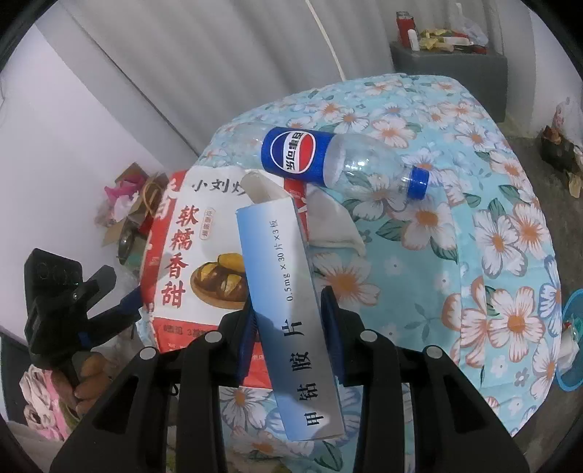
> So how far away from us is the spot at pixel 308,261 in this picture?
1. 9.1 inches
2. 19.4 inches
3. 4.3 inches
3. 4.3 inches
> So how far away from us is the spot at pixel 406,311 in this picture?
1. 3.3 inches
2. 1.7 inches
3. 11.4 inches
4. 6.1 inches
4. 6.1 inches
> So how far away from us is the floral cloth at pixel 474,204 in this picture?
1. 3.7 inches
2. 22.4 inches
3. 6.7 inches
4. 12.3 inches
3. 6.7 inches
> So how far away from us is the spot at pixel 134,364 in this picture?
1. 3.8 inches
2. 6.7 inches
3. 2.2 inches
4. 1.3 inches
3. 2.2 inches
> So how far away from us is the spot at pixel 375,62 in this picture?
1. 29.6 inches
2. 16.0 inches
1. 29.6 inches
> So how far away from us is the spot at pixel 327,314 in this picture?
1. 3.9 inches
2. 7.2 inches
1. 3.9 inches
